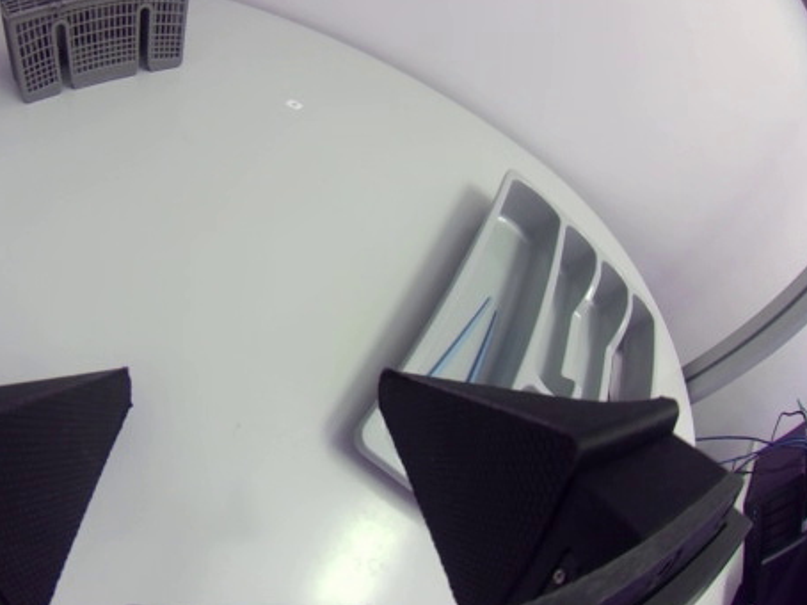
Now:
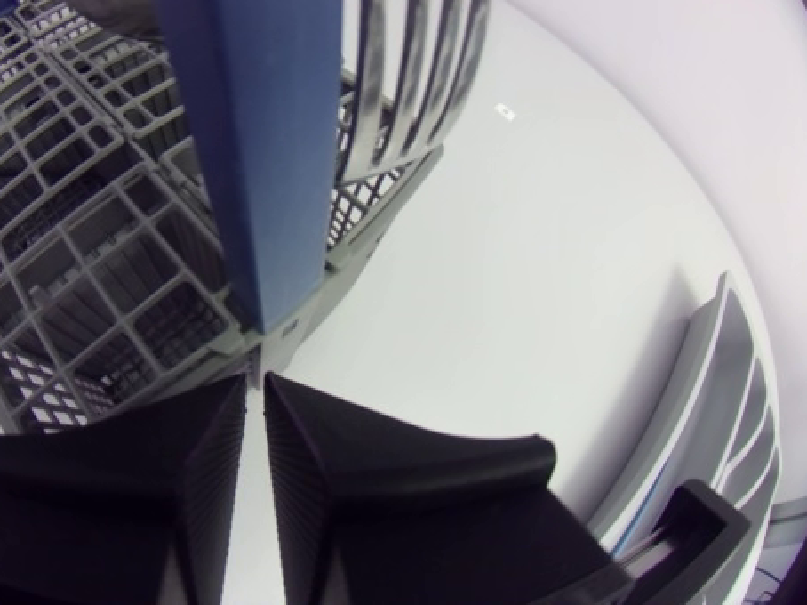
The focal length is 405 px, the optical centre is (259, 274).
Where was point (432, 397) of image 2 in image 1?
[237, 270]
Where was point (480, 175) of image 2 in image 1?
[263, 139]
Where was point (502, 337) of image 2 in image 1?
[286, 230]
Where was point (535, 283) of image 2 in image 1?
[312, 197]
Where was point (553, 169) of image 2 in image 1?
[328, 129]
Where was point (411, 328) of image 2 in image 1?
[214, 231]
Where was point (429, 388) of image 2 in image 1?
[233, 265]
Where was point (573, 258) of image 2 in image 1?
[346, 180]
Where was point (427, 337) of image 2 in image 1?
[227, 235]
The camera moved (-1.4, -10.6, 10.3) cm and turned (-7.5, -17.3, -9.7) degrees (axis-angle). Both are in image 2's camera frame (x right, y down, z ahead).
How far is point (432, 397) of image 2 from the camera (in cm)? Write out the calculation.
Same point in image 1: (237, 270)
Lens distortion: too large to triangulate
Estimated depth ≈ 20.0 cm
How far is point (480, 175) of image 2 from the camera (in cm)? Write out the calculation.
Same point in image 1: (263, 139)
Lens distortion: too large to triangulate
Estimated depth ≈ 26.3 cm
